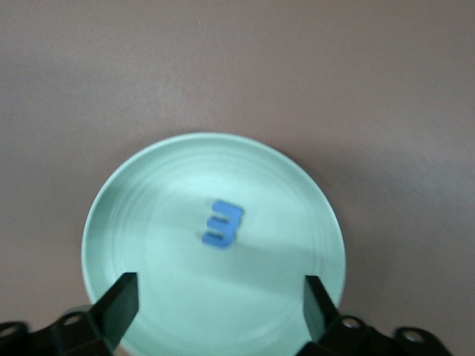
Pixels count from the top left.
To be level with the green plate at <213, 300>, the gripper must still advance 7.5 centimeters.
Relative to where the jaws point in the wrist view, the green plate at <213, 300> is 4.6 centimeters down.
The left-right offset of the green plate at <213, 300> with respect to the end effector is 1.2 centimeters left.
